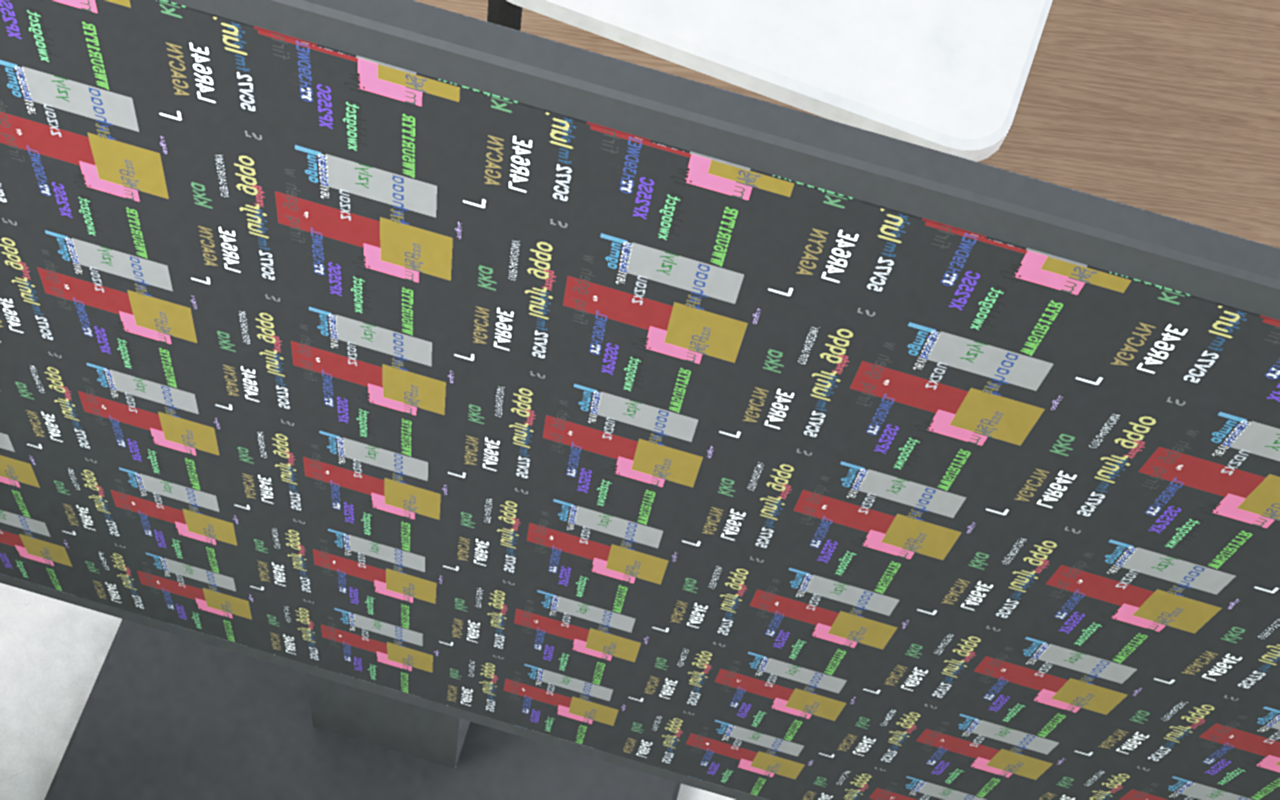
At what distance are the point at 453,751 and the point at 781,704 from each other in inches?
7.52

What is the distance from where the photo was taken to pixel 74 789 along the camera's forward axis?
2.170 feet

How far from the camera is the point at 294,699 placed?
68.6cm

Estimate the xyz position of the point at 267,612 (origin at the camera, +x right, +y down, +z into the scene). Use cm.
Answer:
(-11.3, 6.4, 55.5)

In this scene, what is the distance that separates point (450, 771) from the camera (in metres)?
0.680

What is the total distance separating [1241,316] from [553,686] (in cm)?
29.0

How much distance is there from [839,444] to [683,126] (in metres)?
0.099

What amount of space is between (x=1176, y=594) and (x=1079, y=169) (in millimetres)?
1652

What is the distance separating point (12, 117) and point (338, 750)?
377 millimetres

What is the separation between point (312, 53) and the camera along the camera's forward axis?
12.13 inches

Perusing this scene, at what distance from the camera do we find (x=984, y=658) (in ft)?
1.470

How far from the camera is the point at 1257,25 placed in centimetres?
210.6

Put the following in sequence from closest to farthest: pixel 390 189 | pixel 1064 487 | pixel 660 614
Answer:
1. pixel 390 189
2. pixel 1064 487
3. pixel 660 614

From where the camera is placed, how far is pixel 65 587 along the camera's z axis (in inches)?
23.03

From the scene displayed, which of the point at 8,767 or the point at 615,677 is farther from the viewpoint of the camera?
the point at 8,767

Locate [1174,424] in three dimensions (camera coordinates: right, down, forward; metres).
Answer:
(0.098, 0.004, 0.337)

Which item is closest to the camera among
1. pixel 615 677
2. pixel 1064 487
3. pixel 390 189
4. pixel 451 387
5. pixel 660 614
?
pixel 390 189

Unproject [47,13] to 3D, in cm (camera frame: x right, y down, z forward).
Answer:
(-10.3, -6.7, 31.8)

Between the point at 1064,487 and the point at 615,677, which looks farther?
the point at 615,677

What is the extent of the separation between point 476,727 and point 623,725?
0.471ft

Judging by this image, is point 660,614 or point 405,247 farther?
point 660,614

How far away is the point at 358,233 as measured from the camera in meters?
0.354

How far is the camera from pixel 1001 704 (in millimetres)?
470
